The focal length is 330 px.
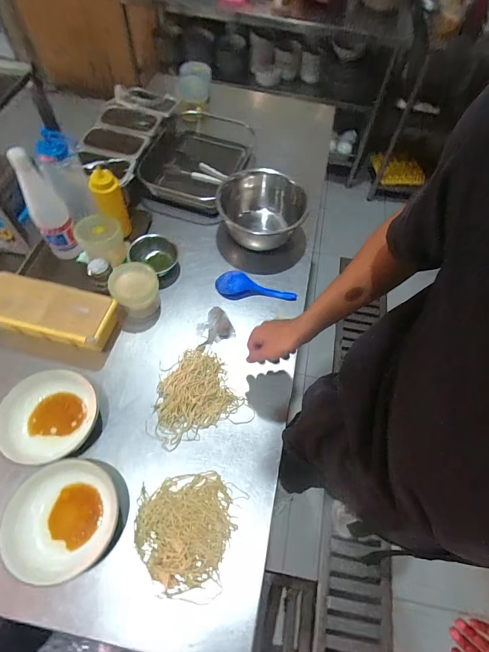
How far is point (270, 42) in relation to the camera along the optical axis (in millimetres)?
1598

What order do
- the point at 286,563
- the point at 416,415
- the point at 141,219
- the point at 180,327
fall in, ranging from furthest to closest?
the point at 286,563, the point at 141,219, the point at 180,327, the point at 416,415

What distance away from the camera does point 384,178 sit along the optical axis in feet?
7.04

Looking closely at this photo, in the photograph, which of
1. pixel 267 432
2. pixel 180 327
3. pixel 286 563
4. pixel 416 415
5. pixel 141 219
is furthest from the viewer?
pixel 286 563

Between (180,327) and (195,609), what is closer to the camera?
(195,609)

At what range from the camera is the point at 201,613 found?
0.50 meters

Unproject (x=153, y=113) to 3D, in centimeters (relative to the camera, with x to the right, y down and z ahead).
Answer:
(-26.3, -61.7, 98.3)

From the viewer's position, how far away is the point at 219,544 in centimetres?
53.4

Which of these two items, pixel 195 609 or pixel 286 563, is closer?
pixel 195 609

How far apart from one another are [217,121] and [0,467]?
3.492 feet

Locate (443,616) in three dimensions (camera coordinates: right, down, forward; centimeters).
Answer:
(68.6, 100.4, 108.2)

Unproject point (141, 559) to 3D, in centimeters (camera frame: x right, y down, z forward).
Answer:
(-16.7, 38.1, 52.4)

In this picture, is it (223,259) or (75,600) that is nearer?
(75,600)

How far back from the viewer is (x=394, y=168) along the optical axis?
6.912 ft

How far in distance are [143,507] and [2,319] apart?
0.45 metres

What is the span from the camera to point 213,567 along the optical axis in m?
0.52

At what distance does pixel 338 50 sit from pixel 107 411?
1827mm

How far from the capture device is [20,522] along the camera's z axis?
1.621 feet

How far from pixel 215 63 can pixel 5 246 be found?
1.40 meters

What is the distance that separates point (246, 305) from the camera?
814 mm

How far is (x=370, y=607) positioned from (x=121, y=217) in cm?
150.6

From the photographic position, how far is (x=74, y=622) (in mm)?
477

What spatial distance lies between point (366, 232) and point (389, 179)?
346 millimetres
